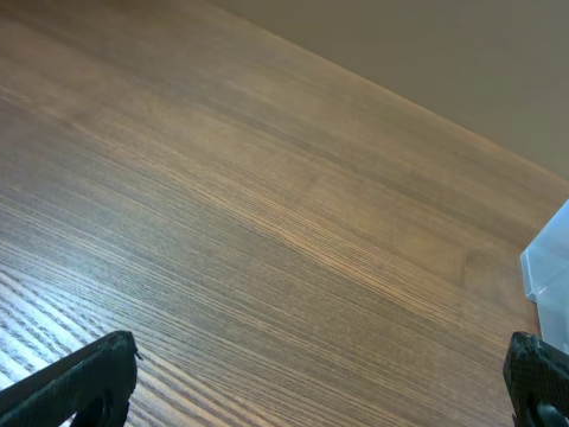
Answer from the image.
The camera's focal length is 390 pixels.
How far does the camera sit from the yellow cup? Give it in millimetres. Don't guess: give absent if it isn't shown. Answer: absent
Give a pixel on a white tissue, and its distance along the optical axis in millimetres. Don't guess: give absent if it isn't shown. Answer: absent
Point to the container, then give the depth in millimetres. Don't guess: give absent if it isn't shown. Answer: column 560, row 256, 309 millimeters
